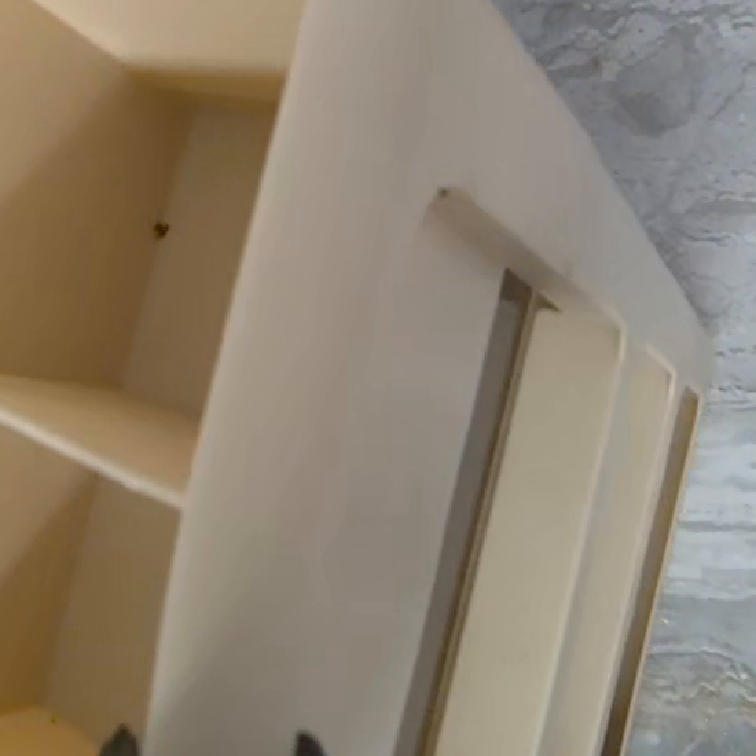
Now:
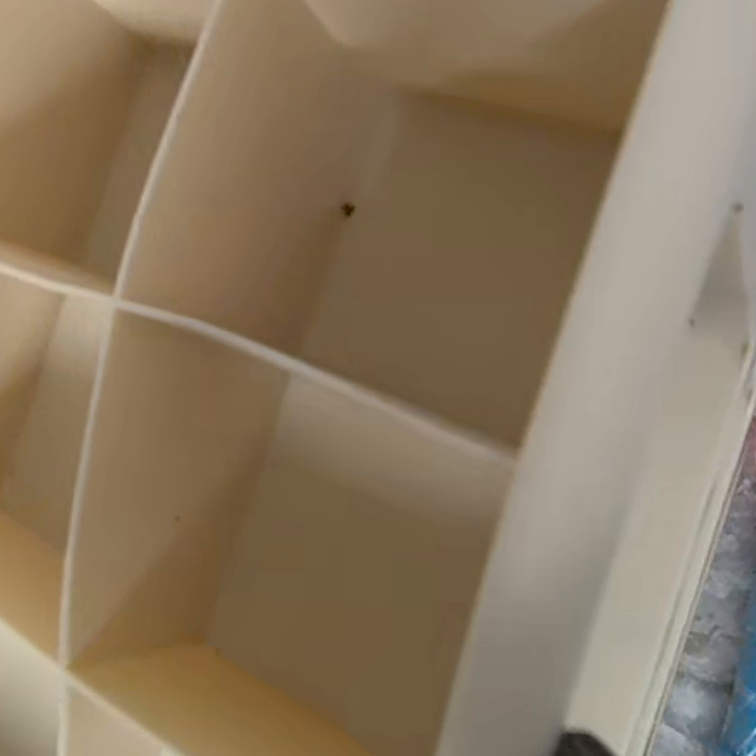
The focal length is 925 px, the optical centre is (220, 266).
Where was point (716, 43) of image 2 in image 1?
moved
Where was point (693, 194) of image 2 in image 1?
moved
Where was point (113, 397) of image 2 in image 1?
moved
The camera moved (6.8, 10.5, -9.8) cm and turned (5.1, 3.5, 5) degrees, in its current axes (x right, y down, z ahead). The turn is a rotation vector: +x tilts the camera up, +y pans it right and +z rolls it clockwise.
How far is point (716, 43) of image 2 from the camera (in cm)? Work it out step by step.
Match in image 1: it moved, so can't triangulate
Estimated depth ≈ 8.4 cm
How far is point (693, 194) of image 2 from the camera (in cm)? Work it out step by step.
Match in image 1: it moved, so can't triangulate
Estimated depth ≈ 8.3 cm
